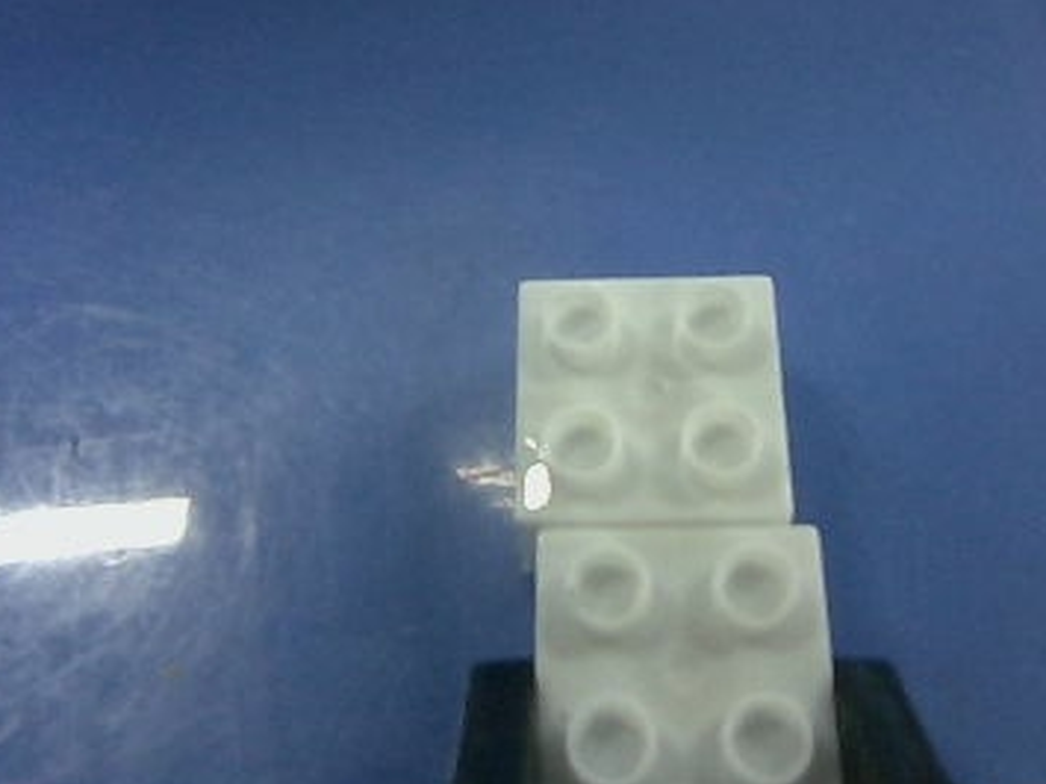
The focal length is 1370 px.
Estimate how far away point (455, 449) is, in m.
0.183
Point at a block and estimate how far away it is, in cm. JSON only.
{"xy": [682, 638], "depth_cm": 14.7}
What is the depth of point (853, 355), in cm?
18.8
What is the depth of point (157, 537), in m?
0.177
